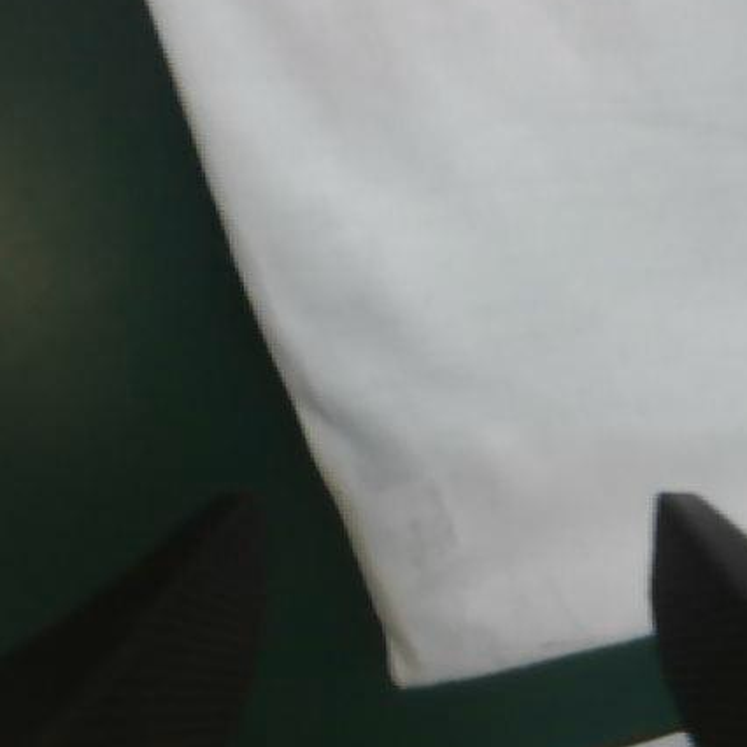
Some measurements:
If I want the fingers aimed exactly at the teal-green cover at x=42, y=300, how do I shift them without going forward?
Left 7.3 centimeters and up 2.2 centimeters
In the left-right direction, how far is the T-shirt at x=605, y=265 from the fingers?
Right 2.8 centimeters
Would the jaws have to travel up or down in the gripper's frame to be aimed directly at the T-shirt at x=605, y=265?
Up
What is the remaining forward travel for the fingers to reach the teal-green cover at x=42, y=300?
~4.3 centimeters
